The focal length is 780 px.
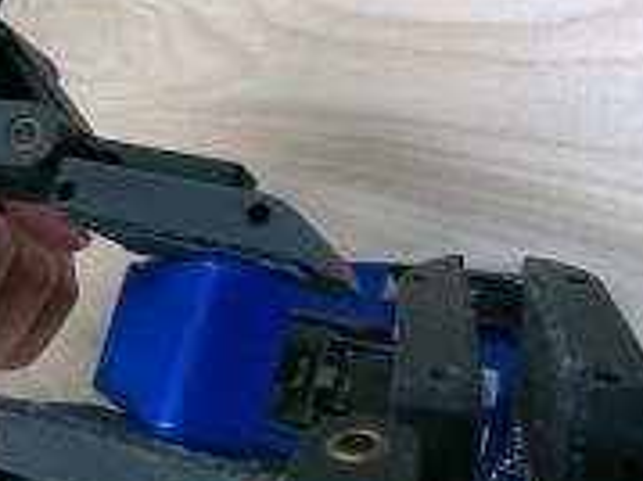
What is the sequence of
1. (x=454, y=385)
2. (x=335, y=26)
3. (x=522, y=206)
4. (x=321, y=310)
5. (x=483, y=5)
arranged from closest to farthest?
1. (x=454, y=385)
2. (x=321, y=310)
3. (x=522, y=206)
4. (x=483, y=5)
5. (x=335, y=26)

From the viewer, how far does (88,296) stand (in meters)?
0.297

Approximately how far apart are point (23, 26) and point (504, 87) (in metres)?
0.344

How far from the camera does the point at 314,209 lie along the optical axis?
8.54 inches

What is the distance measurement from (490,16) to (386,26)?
37 millimetres

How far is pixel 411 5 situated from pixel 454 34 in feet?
0.074

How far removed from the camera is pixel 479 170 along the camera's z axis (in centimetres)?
17.8

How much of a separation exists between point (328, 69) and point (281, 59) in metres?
0.026

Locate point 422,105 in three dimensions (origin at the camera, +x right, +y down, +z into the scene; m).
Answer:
(0.026, -0.034, 0.200)

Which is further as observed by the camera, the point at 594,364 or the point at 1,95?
the point at 1,95

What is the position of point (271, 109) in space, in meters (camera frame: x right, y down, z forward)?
(-0.015, -0.040, 0.249)

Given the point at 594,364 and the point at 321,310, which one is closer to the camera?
the point at 594,364

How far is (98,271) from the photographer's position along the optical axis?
29.6 centimetres

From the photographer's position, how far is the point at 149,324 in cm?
10.8

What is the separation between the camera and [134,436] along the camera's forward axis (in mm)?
103

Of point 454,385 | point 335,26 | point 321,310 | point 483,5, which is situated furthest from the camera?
point 335,26

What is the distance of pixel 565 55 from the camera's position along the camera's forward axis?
0.170 m

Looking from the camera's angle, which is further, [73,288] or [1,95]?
[73,288]

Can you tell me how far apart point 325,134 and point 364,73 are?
0.80 inches

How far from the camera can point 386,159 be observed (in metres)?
0.203

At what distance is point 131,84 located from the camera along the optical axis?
1.078 ft

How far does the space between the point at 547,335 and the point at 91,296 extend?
0.245 m

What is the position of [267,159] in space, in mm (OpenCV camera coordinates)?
(-15, -24, 241)
